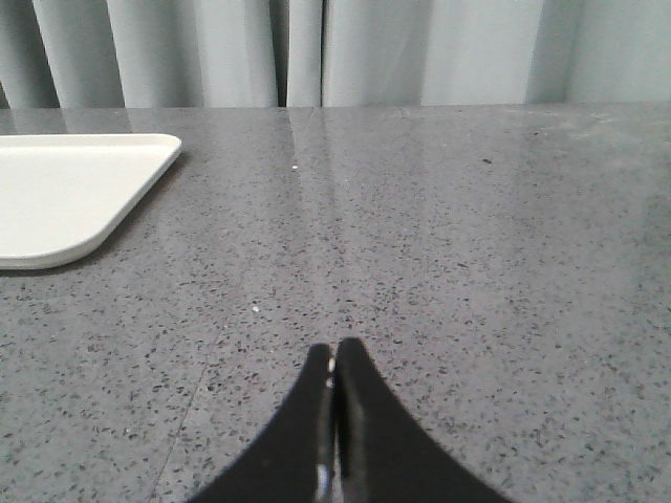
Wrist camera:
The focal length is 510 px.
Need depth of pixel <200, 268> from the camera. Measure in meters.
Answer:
Roughly 0.292 meters.
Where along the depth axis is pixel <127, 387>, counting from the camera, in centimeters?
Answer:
Pixel <127, 387> sits about 21.1 centimeters away.
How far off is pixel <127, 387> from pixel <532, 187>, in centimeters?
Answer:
That's roughly 30.0 centimeters.
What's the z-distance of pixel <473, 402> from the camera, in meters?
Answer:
It's 0.197 meters away.
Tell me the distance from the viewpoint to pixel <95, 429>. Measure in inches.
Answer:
Pixel <95, 429> sits about 7.6 inches away.
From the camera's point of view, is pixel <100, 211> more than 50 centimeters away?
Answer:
no
